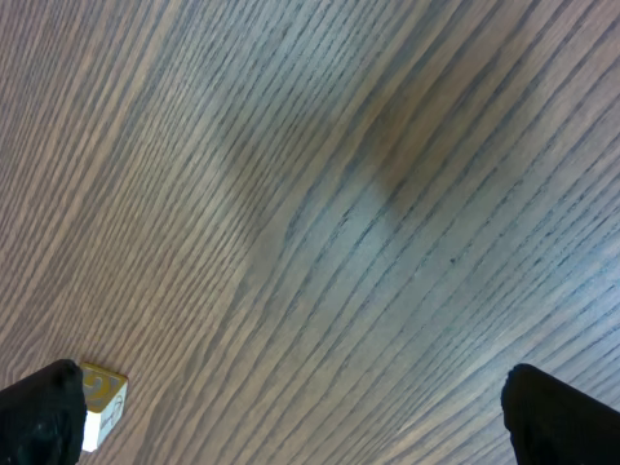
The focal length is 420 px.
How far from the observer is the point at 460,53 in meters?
0.164

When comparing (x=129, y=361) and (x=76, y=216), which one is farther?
(x=129, y=361)

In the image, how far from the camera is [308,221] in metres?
0.198

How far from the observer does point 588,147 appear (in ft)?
0.556

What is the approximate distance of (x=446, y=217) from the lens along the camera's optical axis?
188 millimetres

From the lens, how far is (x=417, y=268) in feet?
0.649

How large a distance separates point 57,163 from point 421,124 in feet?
0.578

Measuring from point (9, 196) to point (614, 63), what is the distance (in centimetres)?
28.4

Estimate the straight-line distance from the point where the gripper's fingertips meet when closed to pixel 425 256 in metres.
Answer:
0.117

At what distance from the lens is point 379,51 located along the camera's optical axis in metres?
0.168

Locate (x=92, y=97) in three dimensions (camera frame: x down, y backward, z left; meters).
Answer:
(-0.063, -0.192, 0.101)

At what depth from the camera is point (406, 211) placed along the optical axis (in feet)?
0.622

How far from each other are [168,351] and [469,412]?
0.551 ft

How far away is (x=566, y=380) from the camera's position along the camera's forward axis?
20.7cm

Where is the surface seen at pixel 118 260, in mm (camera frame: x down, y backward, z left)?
(15, -221, 102)

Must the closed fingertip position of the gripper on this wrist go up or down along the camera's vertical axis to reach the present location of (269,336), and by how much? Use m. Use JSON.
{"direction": "down", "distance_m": 0.021}

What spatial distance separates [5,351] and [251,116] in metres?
0.219

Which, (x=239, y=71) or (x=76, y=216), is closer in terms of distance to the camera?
(x=239, y=71)

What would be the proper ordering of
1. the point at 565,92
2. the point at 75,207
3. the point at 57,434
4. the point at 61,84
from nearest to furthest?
the point at 57,434 < the point at 565,92 < the point at 61,84 < the point at 75,207

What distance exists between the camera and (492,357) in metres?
0.208

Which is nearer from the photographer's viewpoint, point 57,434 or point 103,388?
point 57,434

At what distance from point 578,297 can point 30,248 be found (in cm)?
28.0

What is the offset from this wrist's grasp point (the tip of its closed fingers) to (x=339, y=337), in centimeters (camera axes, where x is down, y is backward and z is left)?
(2.0, -12.3, -1.7)

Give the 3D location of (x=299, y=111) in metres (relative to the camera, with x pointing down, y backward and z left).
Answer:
(-0.052, -0.181, 0.005)

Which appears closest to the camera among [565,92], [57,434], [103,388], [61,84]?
[57,434]

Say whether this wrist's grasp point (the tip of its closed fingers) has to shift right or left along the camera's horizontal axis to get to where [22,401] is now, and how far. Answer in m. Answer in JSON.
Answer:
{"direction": "left", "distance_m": 0.047}

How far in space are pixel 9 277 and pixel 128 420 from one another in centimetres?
11.2
